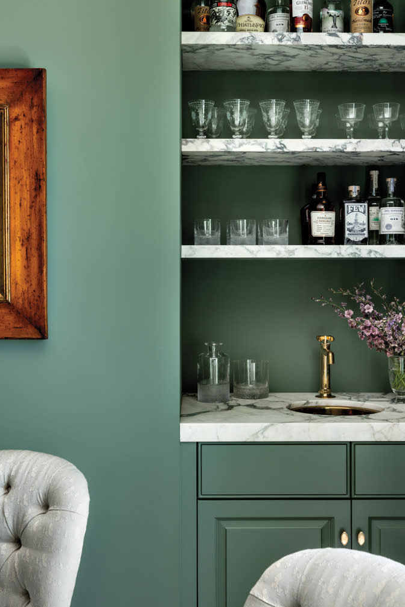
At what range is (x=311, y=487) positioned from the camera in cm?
207

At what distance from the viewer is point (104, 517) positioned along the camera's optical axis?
2057 millimetres

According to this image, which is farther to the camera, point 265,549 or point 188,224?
point 188,224

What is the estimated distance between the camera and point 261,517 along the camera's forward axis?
207cm

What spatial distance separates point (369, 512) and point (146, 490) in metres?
0.69

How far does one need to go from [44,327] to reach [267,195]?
40.0 inches

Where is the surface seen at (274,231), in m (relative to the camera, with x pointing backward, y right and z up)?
(-2.34, 0.26, 0.26)

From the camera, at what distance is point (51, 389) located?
80.9 inches

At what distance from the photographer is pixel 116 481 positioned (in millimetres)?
2056

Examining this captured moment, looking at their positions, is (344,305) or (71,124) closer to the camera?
(71,124)

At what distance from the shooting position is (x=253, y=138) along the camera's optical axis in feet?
7.72

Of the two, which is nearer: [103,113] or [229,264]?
[103,113]

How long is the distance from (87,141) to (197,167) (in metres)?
0.62

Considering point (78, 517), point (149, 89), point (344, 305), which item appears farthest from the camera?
point (344, 305)

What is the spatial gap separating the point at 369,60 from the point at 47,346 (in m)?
1.51

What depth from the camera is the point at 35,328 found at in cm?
201

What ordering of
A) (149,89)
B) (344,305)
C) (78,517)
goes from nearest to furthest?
(78,517) → (149,89) → (344,305)

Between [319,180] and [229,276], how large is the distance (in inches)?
19.8

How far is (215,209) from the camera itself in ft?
8.34

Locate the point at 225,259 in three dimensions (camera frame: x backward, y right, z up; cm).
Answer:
(-251, 9, 17)

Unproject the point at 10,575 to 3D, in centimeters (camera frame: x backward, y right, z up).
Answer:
(-148, -41, -58)

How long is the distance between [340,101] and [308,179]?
337 mm

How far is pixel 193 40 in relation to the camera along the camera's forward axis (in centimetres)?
213
